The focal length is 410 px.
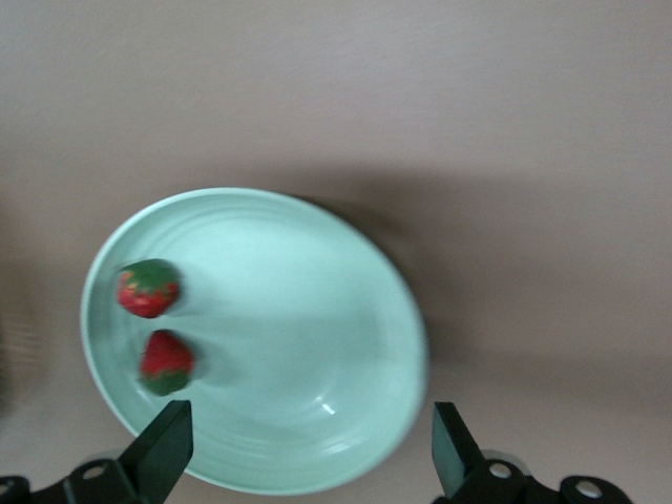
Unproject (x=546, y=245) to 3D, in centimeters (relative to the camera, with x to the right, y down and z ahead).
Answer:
(11.2, -0.6, 21.9)

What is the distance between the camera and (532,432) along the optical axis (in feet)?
0.84

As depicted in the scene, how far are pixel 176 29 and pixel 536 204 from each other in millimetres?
206

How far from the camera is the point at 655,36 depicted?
0.600 feet

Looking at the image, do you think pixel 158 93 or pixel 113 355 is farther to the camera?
pixel 113 355

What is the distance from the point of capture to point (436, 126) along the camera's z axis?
20.6 centimetres

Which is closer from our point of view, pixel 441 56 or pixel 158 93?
pixel 441 56

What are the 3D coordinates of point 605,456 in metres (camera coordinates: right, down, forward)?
(0.170, 0.127, 0.257)

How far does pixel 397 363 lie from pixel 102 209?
0.20 meters

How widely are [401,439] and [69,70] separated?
11.67 inches

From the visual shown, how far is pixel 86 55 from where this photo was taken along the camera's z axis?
21.5 centimetres

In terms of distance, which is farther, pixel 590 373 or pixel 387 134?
pixel 590 373

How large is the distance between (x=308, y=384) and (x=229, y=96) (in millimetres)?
177

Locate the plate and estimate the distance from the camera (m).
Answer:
(315, 347), 0.252 m

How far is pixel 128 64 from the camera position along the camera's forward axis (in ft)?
0.70

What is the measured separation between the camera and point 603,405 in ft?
0.81

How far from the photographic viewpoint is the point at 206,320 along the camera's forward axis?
0.26m

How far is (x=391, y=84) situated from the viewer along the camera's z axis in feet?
0.66
